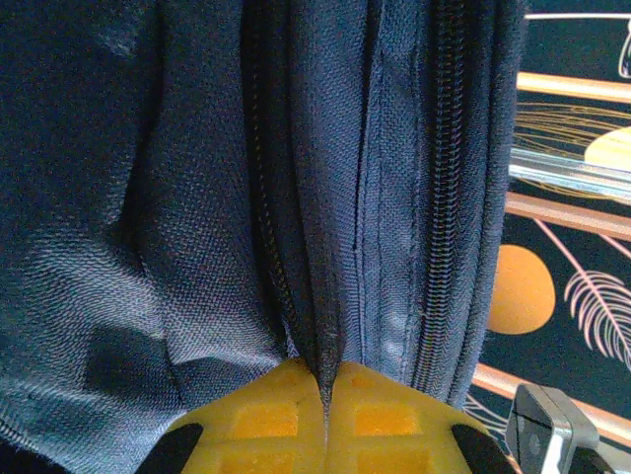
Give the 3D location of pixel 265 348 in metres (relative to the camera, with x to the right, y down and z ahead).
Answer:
(-0.011, 0.026, 0.093)

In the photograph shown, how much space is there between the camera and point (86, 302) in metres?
0.075

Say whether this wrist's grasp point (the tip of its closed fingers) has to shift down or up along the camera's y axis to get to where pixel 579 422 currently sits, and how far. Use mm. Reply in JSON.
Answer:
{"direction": "down", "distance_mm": 59}

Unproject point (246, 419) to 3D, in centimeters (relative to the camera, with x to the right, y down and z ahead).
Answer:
(-1.2, 3.2, 6.9)

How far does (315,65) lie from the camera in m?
0.077

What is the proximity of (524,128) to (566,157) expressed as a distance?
12.3cm

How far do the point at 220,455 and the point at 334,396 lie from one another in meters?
0.024

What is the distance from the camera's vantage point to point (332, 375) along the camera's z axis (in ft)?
0.264

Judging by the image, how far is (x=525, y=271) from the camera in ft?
2.529

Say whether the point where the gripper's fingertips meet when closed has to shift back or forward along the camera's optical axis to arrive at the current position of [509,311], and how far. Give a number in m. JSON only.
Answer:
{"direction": "forward", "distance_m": 0.672}

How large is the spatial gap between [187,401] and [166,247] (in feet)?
0.132

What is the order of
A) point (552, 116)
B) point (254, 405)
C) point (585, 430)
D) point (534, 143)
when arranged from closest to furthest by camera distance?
point (254, 405) → point (585, 430) → point (552, 116) → point (534, 143)

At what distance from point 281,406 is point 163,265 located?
3.6 cm

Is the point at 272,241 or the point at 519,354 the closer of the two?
the point at 272,241

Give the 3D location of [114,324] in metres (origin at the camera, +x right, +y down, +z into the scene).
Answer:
(-0.041, 0.018, 0.080)

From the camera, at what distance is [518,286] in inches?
30.31

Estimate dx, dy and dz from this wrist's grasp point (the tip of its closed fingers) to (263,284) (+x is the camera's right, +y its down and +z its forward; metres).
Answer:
(-0.013, -0.024, -0.005)

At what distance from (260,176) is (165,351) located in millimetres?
45

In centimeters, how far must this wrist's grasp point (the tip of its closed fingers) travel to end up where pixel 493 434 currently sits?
80.0

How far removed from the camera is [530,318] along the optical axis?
0.753 metres

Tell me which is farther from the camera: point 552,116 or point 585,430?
point 552,116

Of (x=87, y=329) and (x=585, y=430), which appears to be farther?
(x=585, y=430)

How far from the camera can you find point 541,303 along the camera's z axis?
752 millimetres

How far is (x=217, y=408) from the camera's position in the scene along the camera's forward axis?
6.8 centimetres

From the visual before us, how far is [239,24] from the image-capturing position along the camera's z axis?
7.1cm

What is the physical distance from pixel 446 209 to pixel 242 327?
0.196ft

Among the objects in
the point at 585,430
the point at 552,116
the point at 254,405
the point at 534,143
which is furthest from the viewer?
the point at 534,143
